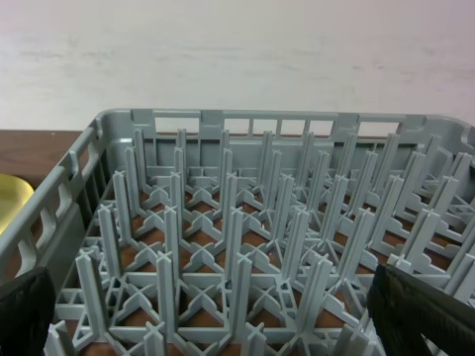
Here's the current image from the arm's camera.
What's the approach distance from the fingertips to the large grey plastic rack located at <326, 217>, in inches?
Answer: 8.5
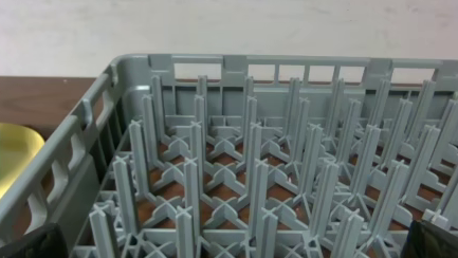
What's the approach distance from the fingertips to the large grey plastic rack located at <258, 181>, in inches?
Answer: 6.1
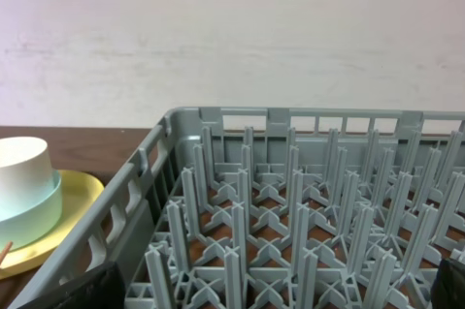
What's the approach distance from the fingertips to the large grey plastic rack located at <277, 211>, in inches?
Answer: 9.7
